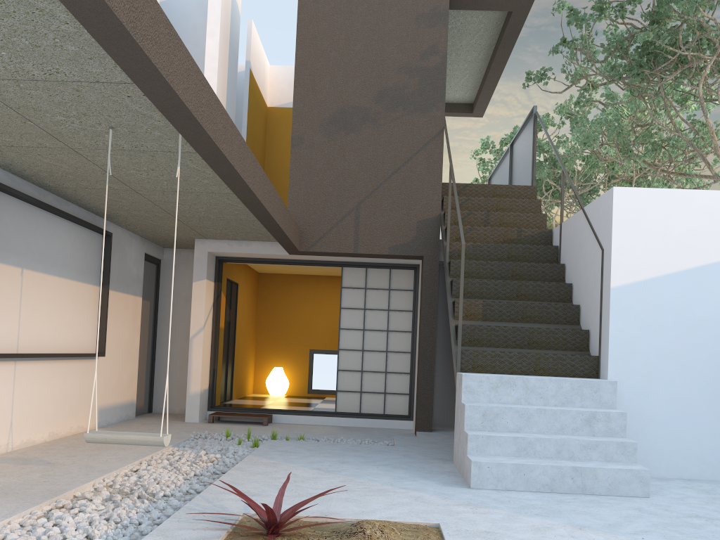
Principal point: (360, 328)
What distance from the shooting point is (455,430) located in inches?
195

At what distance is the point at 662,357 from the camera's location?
4806mm

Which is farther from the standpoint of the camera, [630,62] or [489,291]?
[630,62]

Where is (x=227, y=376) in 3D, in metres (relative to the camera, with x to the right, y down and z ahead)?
(-1.85, 0.67, 8.69)

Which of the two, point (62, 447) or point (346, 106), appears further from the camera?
point (346, 106)

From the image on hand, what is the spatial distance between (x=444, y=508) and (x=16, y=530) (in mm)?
2197

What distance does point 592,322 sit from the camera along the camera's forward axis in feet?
17.1

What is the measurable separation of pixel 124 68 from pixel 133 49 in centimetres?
20

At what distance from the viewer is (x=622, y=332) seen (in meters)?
4.82

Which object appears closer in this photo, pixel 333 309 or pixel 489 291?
pixel 489 291

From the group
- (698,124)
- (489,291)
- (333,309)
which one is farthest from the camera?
(333,309)

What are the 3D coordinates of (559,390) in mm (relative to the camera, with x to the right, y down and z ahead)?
(1496, 464, 4658)

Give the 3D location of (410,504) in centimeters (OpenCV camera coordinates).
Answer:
(29, 101, 356)

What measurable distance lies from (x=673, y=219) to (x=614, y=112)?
17.3 ft

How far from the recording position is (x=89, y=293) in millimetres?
6169

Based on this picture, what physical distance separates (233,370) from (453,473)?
203 inches

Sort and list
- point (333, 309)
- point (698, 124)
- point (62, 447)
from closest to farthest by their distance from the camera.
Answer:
1. point (62, 447)
2. point (698, 124)
3. point (333, 309)

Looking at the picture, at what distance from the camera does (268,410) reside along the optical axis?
25.5 feet

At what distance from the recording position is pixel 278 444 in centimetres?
556

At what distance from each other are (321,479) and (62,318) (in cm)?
310

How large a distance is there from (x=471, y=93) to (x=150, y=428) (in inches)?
288

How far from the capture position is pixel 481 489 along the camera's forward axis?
4.05m

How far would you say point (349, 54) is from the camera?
23.5 feet
